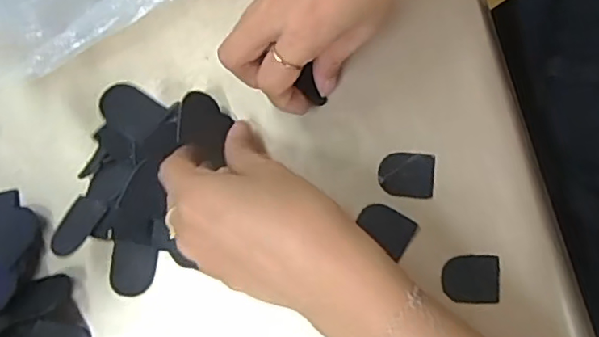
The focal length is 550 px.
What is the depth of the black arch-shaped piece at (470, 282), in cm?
33.0
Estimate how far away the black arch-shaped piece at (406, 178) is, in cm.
34.3
